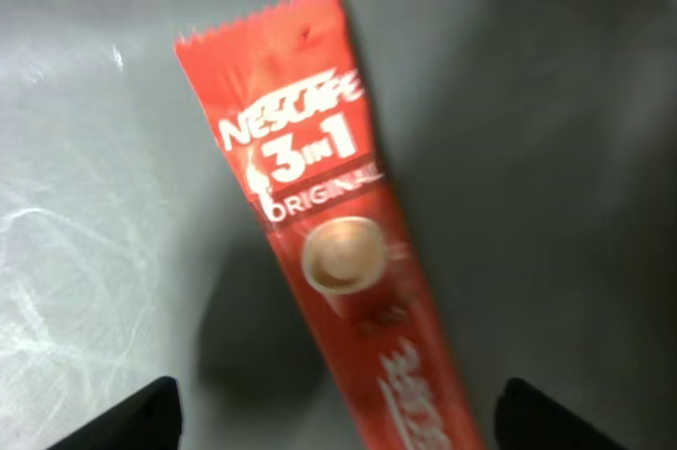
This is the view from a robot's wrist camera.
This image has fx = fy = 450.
Question: In a straight line, how far is the red glossy packet from the fingertips?
A) 140 mm
B) 277 mm
C) 71 mm
Answer: C

